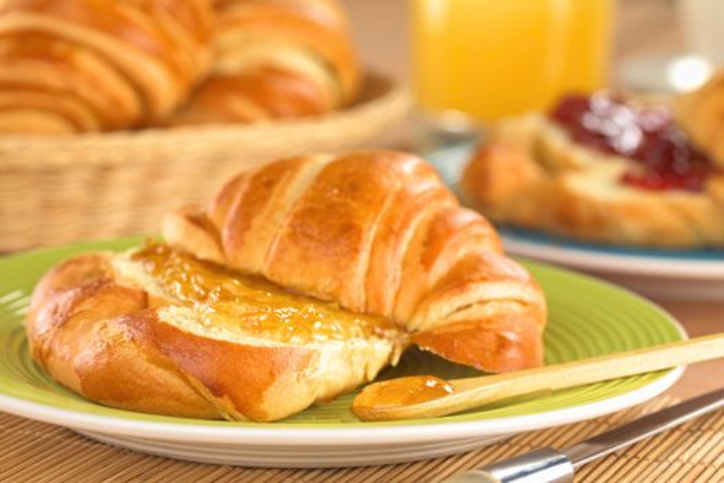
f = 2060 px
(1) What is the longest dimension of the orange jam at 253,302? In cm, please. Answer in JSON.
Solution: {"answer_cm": 8.1}
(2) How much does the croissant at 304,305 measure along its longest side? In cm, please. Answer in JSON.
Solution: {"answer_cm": 14.6}
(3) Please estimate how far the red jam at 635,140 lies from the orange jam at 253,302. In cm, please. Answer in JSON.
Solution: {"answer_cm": 30.4}
